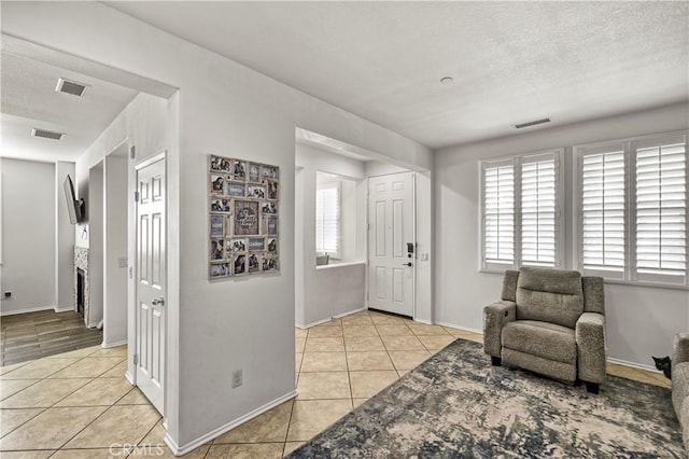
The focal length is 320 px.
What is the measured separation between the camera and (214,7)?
1720 millimetres

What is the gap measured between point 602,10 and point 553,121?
2040 millimetres

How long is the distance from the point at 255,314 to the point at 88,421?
56.3 inches

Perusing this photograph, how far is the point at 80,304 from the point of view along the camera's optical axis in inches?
209

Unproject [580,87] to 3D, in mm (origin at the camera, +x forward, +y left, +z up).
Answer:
(2740, -2041, 1223)

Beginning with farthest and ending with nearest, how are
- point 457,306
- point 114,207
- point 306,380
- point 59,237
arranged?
point 59,237
point 457,306
point 114,207
point 306,380

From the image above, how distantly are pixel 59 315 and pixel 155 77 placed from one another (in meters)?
5.41

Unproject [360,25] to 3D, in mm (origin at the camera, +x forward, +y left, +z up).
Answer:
(1881, -93, 1210)

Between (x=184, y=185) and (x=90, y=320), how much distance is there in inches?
155

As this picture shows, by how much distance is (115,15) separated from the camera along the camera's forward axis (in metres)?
1.73

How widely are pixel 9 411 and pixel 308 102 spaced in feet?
11.3

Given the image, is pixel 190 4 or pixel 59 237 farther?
pixel 59 237

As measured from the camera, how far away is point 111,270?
373 cm

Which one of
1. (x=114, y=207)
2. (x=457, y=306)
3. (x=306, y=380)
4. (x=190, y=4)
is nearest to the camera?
(x=190, y=4)

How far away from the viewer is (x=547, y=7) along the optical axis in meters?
1.73

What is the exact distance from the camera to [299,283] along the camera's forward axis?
4.55 meters

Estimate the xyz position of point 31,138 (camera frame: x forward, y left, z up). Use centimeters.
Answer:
(414, 408, 119)

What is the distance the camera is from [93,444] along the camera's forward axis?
6.84 ft

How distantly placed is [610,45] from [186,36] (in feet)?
9.02

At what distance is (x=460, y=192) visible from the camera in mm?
4531

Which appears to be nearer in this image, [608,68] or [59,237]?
[608,68]

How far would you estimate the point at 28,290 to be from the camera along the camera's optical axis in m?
5.39

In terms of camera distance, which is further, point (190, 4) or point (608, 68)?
point (608, 68)
